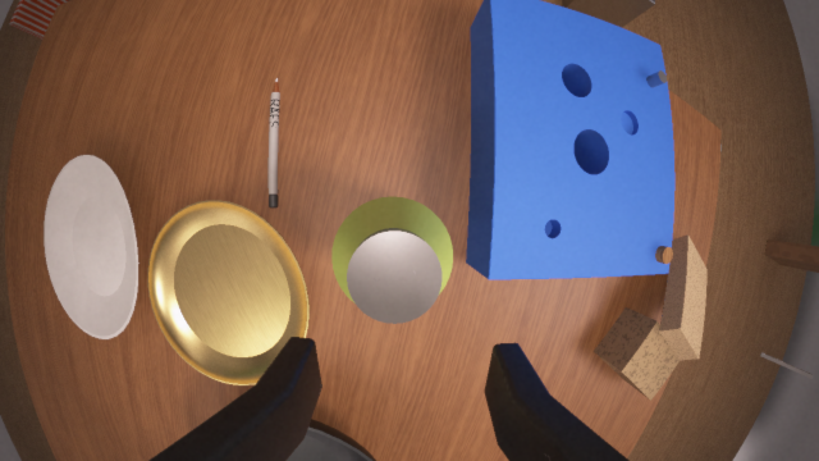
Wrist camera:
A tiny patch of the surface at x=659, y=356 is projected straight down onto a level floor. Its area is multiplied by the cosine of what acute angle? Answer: about 0 deg
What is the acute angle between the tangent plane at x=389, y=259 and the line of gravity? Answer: about 90 deg
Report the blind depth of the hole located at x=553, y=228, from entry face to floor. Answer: about 1.1 centimeters
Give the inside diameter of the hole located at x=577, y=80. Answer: about 2.4 centimeters
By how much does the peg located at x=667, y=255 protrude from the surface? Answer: about 0.8 centimeters
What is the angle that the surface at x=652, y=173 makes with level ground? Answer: about 0 deg
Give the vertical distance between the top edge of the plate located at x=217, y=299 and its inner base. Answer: about 1.5 centimeters
